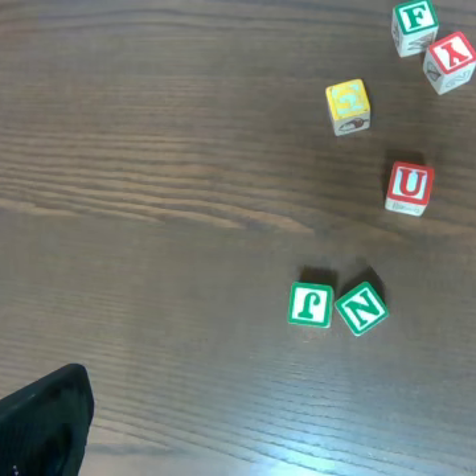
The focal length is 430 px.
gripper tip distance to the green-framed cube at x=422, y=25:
34.1 centimetres
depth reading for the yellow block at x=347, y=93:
34.3 centimetres
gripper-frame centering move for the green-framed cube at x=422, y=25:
10.3 centimetres to the right, 7.5 centimetres up
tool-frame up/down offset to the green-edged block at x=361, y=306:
10.7 centimetres down
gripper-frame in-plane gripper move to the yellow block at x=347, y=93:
4.2 centimetres to the right, 2.6 centimetres up
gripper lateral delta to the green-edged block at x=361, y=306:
4.8 centimetres to the right
